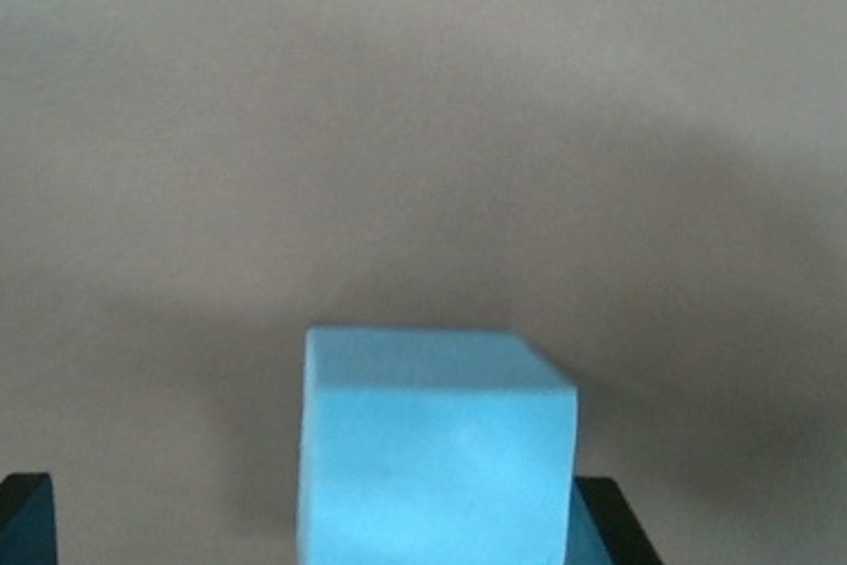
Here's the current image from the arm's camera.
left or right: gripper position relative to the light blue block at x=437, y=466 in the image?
left
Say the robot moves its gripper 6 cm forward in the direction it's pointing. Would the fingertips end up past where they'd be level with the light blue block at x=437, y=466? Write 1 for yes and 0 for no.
1
